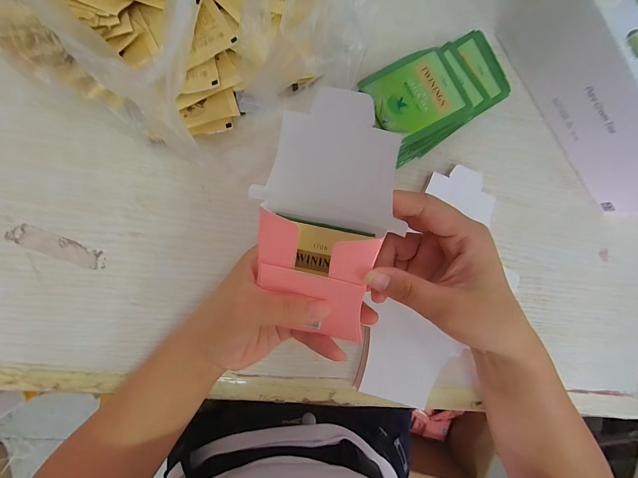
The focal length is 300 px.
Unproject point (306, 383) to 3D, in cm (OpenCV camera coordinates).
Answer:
(-1.2, 12.9, 27.0)

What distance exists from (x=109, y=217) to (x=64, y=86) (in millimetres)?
96

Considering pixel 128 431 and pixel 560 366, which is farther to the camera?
pixel 560 366

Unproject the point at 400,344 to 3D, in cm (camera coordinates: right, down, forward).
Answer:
(7.3, 9.5, 27.3)

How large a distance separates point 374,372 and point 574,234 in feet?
0.81

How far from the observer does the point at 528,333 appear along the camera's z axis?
19.3cm

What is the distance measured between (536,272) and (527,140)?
0.13 m

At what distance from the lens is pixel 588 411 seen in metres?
0.31

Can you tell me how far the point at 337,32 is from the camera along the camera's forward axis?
0.19 metres

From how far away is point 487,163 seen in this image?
0.29 m

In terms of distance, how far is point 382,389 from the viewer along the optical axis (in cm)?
27.1

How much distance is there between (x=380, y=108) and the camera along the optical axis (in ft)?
0.80

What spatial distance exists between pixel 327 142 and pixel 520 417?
24.9 cm

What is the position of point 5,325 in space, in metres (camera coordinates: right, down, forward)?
(-0.250, 0.069, 0.242)

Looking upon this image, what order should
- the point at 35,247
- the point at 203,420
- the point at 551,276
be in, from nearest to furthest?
the point at 35,247 → the point at 551,276 → the point at 203,420

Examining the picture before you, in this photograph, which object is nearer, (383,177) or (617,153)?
(383,177)

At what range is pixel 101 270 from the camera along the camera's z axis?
0.25m

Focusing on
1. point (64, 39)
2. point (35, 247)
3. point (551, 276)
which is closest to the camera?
point (64, 39)

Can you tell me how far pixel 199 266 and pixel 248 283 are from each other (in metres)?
0.09

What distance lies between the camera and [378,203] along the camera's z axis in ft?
0.58

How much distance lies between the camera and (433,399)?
289mm

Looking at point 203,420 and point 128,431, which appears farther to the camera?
point 203,420

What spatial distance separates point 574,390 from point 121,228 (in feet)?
1.50
